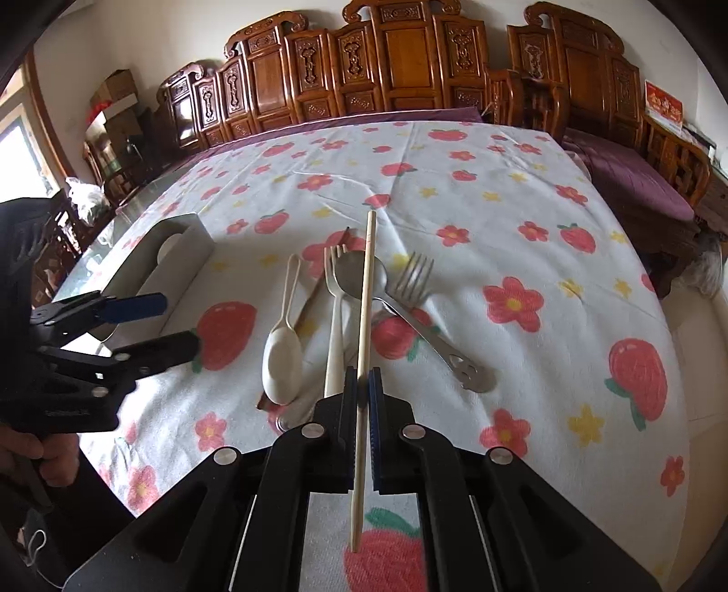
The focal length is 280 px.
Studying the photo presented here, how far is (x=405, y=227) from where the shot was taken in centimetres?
29.2

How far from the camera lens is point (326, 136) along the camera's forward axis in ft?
1.826

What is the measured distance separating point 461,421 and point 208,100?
1.912 meters

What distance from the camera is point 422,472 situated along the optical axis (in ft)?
0.203

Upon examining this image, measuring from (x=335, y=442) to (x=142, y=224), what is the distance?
742 millimetres

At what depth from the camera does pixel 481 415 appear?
163mm

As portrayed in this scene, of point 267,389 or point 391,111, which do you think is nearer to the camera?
point 267,389

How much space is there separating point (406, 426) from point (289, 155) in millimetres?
594

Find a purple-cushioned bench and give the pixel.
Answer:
[637, 181]

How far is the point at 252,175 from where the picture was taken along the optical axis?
0.489m

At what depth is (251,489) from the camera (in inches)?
2.45

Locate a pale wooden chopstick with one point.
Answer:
(367, 291)

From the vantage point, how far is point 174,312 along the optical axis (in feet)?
0.917

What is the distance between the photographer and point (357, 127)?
1.864 feet

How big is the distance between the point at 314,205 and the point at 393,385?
0.879 feet

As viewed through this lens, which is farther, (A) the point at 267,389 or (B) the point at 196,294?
(B) the point at 196,294

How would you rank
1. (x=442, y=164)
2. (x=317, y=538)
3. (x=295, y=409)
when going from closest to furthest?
(x=317, y=538) → (x=295, y=409) → (x=442, y=164)

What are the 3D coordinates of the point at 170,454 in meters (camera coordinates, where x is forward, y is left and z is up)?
(0.174, 0.165, -0.126)

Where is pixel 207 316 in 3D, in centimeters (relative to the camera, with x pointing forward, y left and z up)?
(26.4, 16.4, -1.0)
